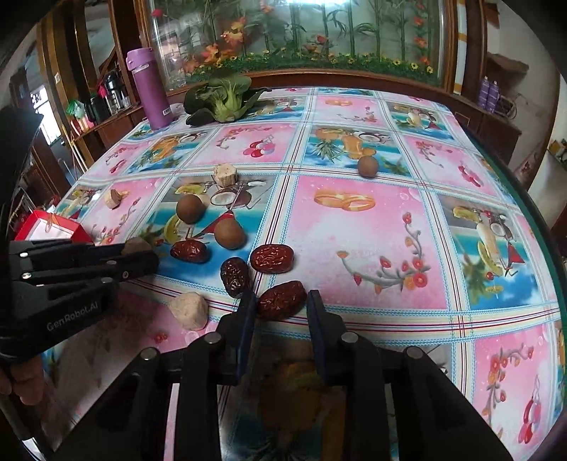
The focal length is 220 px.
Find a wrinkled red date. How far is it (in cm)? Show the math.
Location: (281, 299)
Edge pixels: (275, 286), (288, 318)
Size in the image = √((288 − 275)² + (318 − 286)²) = 35 px
Real size ≈ 2.0 cm
Distance = focal length × real size / size in the image = 220 × 2.0 / 35 = 12.6 cm
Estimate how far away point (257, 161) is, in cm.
23.5
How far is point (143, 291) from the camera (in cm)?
14.1
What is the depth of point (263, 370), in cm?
10.4
